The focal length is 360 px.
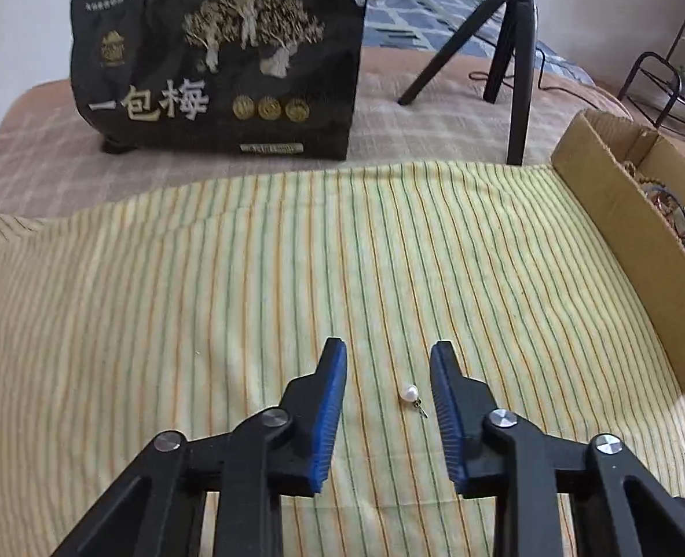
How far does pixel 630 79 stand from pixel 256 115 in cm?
207.3

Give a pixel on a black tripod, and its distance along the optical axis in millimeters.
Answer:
(506, 45), 269 millimeters

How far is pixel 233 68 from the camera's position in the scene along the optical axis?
20.4 cm

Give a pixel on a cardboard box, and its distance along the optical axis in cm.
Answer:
(673, 265), 16.2 cm

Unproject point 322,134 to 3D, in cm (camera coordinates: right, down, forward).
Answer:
(-1.6, -10.2, 24.1)

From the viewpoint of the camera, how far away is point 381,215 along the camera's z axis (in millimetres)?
227

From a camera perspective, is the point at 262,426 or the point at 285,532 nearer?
the point at 262,426

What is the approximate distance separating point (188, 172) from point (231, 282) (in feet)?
0.355

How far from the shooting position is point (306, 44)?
190 millimetres

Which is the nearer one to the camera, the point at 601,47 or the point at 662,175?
the point at 662,175

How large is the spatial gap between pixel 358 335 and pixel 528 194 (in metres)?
0.186

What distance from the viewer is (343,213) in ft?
0.744

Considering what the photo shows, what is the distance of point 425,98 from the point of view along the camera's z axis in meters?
0.331

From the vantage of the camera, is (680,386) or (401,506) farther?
(680,386)

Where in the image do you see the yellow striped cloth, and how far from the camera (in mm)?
[209, 271], 195 mm

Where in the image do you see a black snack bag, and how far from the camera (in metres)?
[216, 62], 0.201 metres

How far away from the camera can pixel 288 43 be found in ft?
0.626

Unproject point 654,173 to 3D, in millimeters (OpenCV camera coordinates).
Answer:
(358, -119, 282)

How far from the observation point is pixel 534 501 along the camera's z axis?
0.049 meters

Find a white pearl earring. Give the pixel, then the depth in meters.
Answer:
[410, 393], 0.165 meters

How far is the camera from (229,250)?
0.204 m

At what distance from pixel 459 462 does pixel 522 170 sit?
28.3 centimetres
